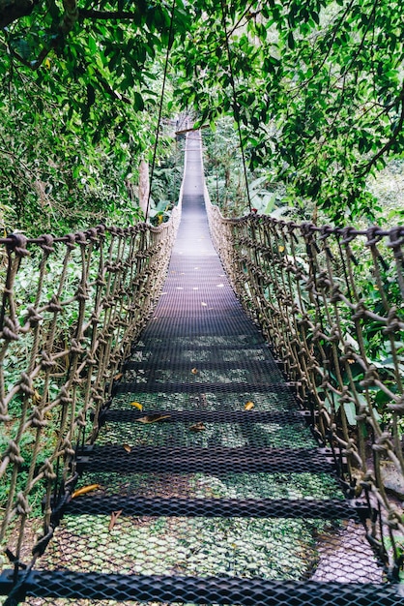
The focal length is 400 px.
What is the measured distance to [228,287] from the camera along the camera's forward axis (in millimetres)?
4199

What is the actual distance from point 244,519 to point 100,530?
0.45 metres

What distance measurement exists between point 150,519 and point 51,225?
2.67 m

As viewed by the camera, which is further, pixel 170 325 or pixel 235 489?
pixel 170 325

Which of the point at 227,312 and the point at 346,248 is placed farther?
the point at 227,312

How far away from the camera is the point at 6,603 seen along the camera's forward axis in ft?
2.53

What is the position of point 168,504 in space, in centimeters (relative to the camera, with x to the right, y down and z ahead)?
(-9, 53, 105)

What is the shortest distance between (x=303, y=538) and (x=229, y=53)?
222cm

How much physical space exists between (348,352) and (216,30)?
2.11 metres

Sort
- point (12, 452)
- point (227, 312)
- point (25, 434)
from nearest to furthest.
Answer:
point (12, 452) < point (25, 434) < point (227, 312)

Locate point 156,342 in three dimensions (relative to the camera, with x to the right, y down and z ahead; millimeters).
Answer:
(-278, 237, 2438)

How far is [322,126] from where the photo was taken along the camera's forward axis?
9.53 ft

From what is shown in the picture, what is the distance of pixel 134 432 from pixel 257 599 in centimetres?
73

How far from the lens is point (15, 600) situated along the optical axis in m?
0.79

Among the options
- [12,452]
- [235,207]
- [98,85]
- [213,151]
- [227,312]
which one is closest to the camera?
[12,452]

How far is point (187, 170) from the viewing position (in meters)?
15.6

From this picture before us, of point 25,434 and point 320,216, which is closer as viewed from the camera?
point 25,434

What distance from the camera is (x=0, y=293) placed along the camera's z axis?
7.36 feet

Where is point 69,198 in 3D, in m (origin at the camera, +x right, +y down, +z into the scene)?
(-1.24, -0.97, 3.76)

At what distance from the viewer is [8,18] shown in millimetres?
1286

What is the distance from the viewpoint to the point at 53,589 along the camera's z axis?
80cm

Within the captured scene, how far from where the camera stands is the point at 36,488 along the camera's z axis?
97.3 inches

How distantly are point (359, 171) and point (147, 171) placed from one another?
22.5 ft
